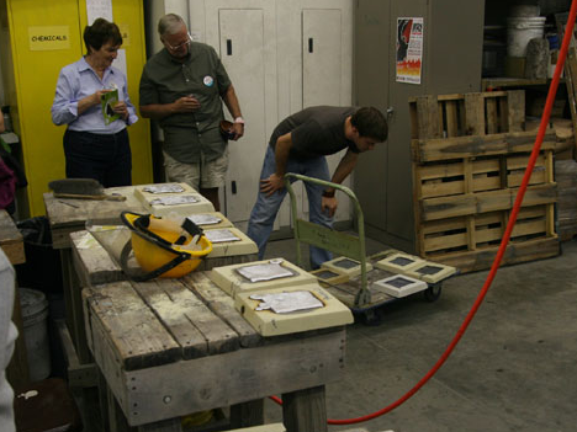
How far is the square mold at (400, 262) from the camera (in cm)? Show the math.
Endpoints: (374, 265), (426, 262)
Actual size ≈ 38.7 cm
Apparent size = √((426 - 374)² + (265 - 262)²) = 52 px
Focal length ≈ 730 px
Distance from the camera = focal length × actual size / apparent size = 730 × 38.7 / 52 = 543.3 cm
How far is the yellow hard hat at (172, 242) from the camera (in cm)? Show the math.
Endpoints: (128, 242), (212, 243)
Actual size ≈ 30.3 cm
Apparent size = √((212 - 128)² + (243 - 242)²) = 84 px
Distance from the camera = focal length × actual size / apparent size = 730 × 30.3 / 84 = 263.3 cm
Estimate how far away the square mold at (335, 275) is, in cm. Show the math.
Endpoints: (311, 272), (356, 276)
Actual size ≈ 32.1 cm
Apparent size = √((356 - 311)² + (276 - 272)²) = 45 px
Distance from the camera = focal length × actual size / apparent size = 730 × 32.1 / 45 = 520.7 cm
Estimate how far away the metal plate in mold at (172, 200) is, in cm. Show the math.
Endpoints: (150, 202), (200, 197)
Actual size ≈ 24.6 cm
Apparent size = √((200 - 150)² + (202 - 197)²) = 50 px
Distance from the camera = focal length × actual size / apparent size = 730 × 24.6 / 50 = 359.2 cm
